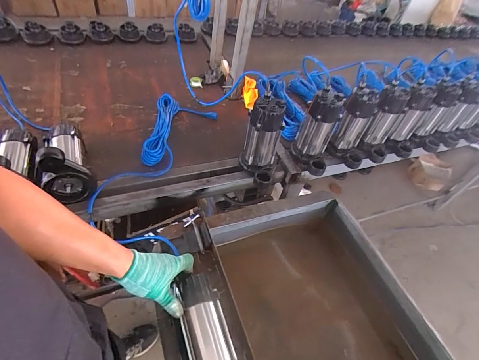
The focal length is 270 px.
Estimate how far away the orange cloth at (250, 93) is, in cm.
114.6
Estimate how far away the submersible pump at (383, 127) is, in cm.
94.9
